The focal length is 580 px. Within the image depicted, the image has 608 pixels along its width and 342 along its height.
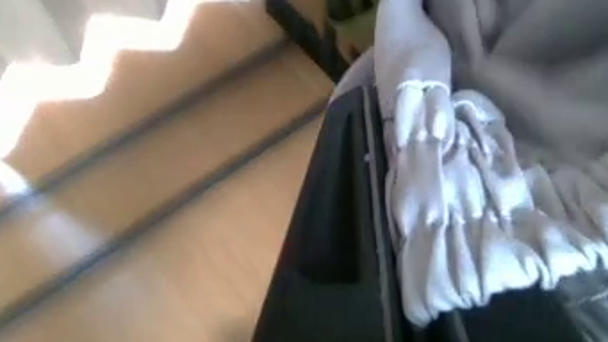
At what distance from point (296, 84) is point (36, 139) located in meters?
0.44

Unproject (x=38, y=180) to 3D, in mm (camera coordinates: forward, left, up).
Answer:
(971, 425, -13)

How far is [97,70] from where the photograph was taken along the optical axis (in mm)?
1046

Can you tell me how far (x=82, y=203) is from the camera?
952mm

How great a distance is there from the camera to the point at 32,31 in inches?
36.65

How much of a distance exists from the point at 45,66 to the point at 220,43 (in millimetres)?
294

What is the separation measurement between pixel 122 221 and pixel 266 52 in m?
0.38

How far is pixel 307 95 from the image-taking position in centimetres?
100.3

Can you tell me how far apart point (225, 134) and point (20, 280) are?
0.37 meters

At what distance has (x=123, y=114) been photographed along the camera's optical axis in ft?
3.32

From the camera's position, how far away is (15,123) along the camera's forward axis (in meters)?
1.01

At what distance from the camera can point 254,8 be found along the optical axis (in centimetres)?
108.6

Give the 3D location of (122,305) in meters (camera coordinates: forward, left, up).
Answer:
(0.886, 0.263, -0.193)

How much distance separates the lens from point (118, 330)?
0.87 metres

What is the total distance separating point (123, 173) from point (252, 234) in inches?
9.30

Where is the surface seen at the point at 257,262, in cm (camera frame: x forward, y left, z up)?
(89.8, 6.9, -13.5)

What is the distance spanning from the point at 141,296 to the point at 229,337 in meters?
0.14

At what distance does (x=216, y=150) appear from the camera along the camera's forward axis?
974 millimetres
